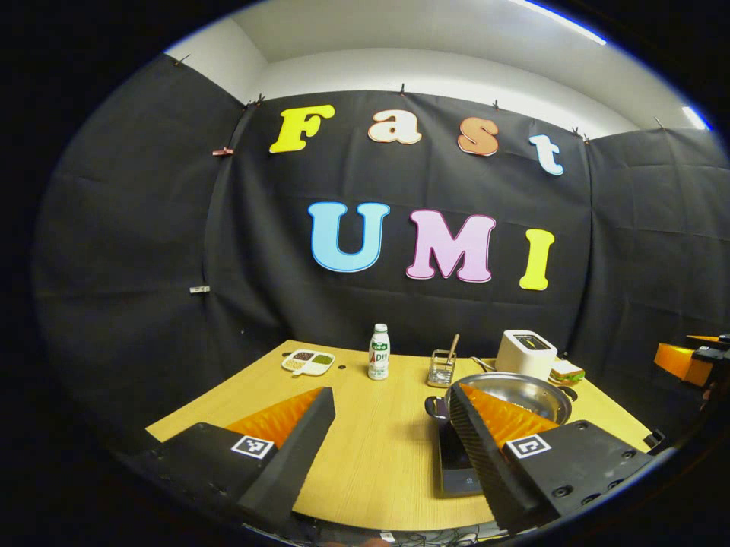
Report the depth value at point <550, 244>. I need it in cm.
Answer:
84.8 centimeters.
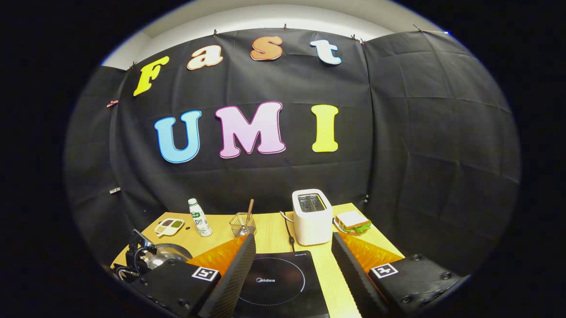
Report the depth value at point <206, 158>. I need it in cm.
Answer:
82.2 centimeters.
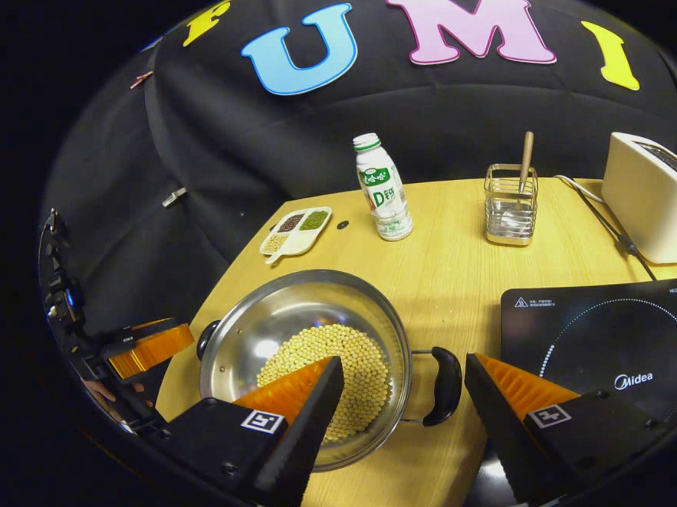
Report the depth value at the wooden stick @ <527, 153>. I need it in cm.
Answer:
26.8 centimeters.
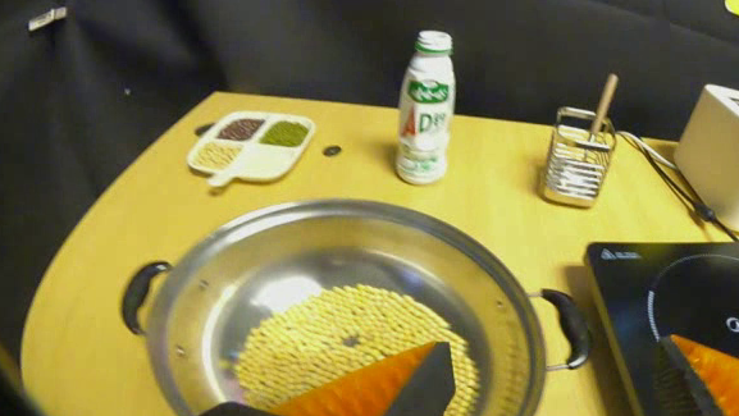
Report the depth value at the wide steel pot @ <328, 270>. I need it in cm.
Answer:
38.2 centimeters.
